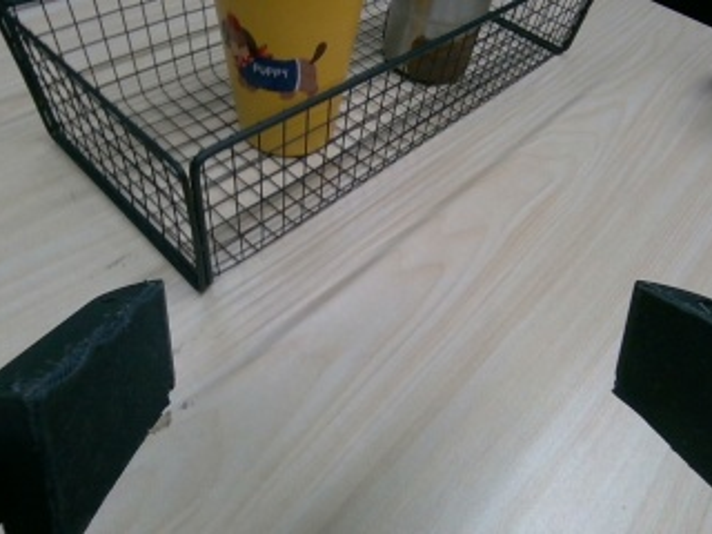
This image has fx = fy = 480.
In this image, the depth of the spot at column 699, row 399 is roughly 7.4 cm.
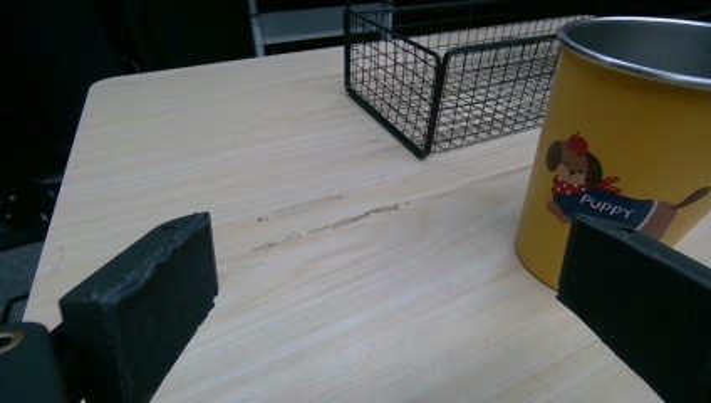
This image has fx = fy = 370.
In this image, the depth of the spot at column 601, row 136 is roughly 13.1 cm.
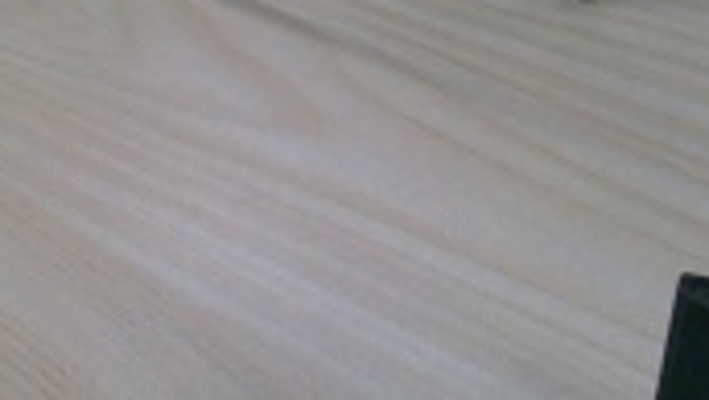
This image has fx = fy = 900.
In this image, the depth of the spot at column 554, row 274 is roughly 16.8 cm.
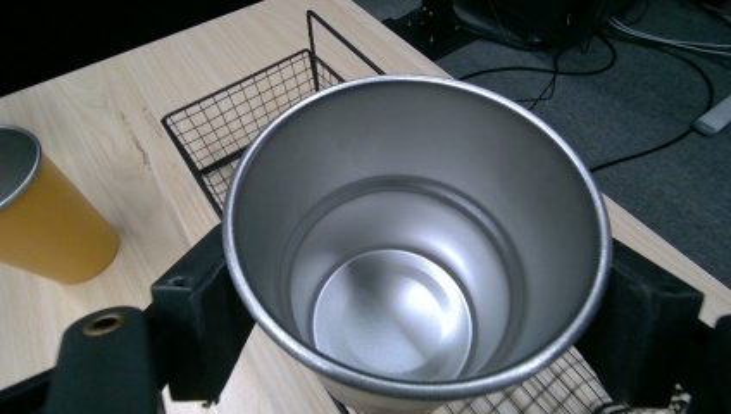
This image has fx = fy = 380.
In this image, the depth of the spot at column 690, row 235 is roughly 109.6 cm.
